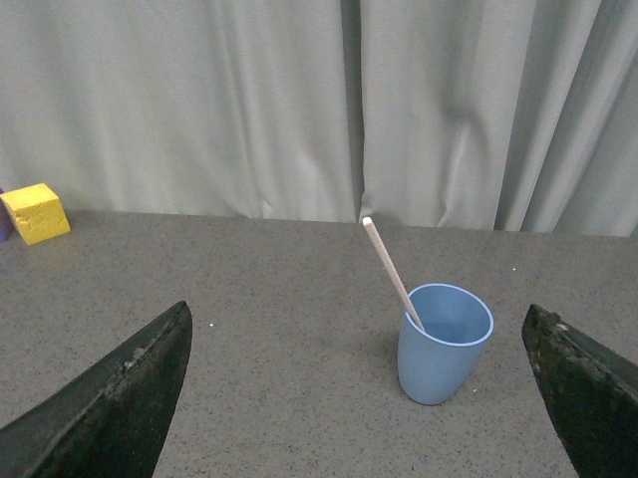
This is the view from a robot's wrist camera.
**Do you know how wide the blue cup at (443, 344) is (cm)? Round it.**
7 centimetres

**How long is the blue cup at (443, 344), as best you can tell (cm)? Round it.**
12 centimetres

